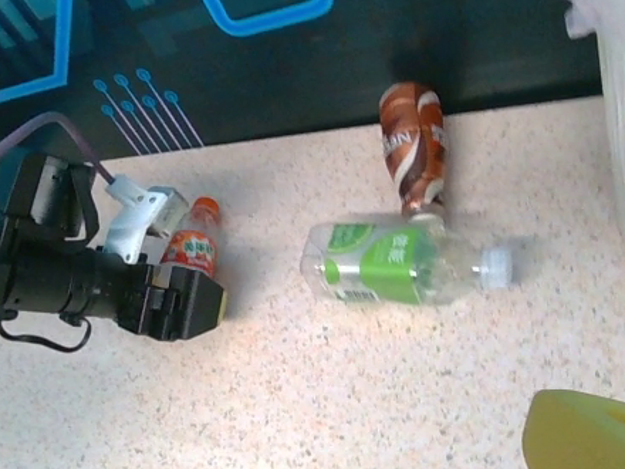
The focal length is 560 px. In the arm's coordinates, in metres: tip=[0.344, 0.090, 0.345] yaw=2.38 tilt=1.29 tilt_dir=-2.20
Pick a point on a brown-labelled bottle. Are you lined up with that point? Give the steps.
Brown-labelled bottle: pixel (412, 144)
Going straight down, the gripper lands: below the picture
Error right in the picture ~ 0.050 m
Error up in the picture ~ 0.361 m
Picture right, in the arm's axes = (cos(yaw), sin(yaw)) = (cos(2.38), sin(2.38)) = (-0.724, 0.690)
Picture up, in the arm's axes = (-sin(yaw), cos(yaw)) = (-0.690, -0.724)
Move = error right * picture right + error up * picture up = 0.050 * (-0.724, 0.690) + 0.361 * (-0.690, -0.724) = (-0.285, -0.227) m
Target = tip + move = (0.344, 0.090) + (-0.285, -0.227) = (0.059, -0.137) m
Length of the move = sqrt((-0.285)**2 + (-0.227)**2) = 0.364 m
Lined up (within 0.02 m)? 0.364 >= 0.02, so no
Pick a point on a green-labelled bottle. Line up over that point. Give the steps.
Green-labelled bottle: pixel (394, 262)
Going straight down, the gripper lands: below the picture
Error right in the picture ~ 0.006 m
Error up in the picture ~ 0.241 m
Picture right, in the arm's axes = (cos(yaw), sin(yaw)) = (cos(2.38), sin(2.38)) = (-0.724, 0.690)
Picture up, in the arm's axes = (-sin(yaw), cos(yaw)) = (-0.690, -0.724)
Move = error right * picture right + error up * picture up = 0.006 * (-0.724, 0.690) + 0.241 * (-0.690, -0.724) = (-0.171, -0.170) m
Target = tip + move = (0.344, 0.090) + (-0.171, -0.170) = (0.173, -0.080) m
Length of the move = sqrt((-0.171)**2 + (-0.170)**2) = 0.241 m
Lined up to begin with (within 0.02 m)? 0.241 >= 0.02, so no
